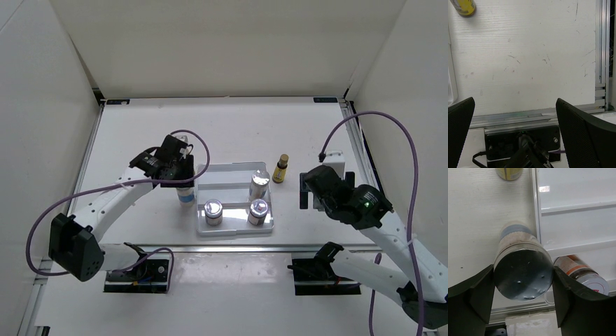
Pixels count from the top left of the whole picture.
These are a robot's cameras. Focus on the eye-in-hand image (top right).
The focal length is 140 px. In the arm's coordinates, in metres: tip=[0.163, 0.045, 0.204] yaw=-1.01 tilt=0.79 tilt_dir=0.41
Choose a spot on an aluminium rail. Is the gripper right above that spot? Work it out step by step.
Aluminium rail: pixel (514, 116)
Going straight down, the gripper lands at: (506, 83)
Error right in the picture ≈ 0.018 m
Error up in the picture ≈ -0.089 m
Picture right, in the arm's axes = (cos(yaw), sin(yaw)) = (cos(-1.01), sin(-1.01)) = (0.532, -0.847)
Picture up, in the arm's axes = (-sin(yaw), cos(yaw)) = (0.847, 0.532)
Move = error right × picture right + error up × picture up = 0.018 × (0.532, -0.847) + (-0.089) × (0.847, 0.532) = (-0.066, -0.063) m
New position = tip + move = (0.163, 0.045) + (-0.066, -0.063) = (0.097, -0.018) m
Length of the move = √((-0.066)² + (-0.063)²) = 0.091 m
Lined up (within 0.02 m)? 0.091 ≥ 0.02, so no
